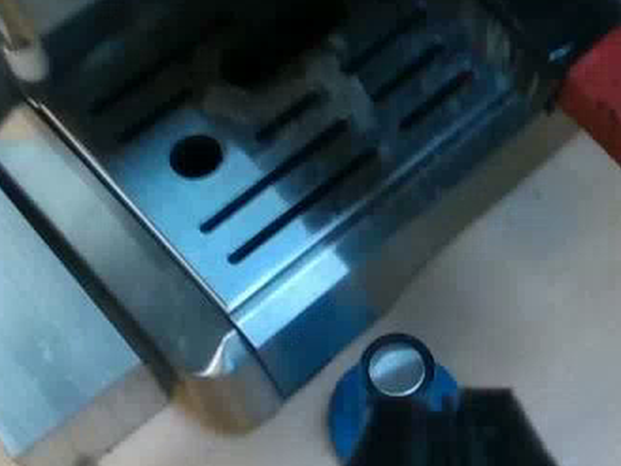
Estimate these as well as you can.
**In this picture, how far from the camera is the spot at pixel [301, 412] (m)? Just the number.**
0.431

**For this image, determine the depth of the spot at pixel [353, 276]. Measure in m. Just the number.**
0.399

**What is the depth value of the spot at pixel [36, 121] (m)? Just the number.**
0.425

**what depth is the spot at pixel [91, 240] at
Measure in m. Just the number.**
0.408

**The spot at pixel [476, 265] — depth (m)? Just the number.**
0.450

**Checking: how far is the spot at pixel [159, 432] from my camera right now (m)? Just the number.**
0.433

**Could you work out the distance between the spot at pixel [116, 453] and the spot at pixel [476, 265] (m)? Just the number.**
0.154

